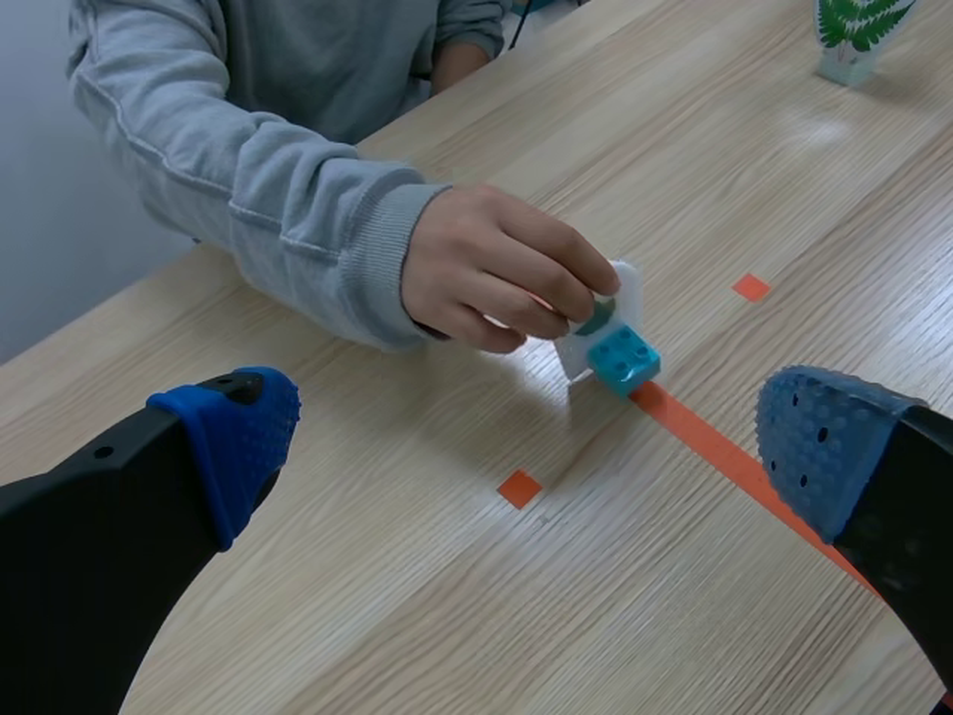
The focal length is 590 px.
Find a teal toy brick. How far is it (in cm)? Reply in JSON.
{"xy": [623, 361], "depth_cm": 36.3}
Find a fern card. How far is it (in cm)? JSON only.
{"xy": [855, 29], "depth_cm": 48.5}
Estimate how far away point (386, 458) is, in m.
0.384
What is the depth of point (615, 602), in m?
0.310
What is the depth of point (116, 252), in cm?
103.2
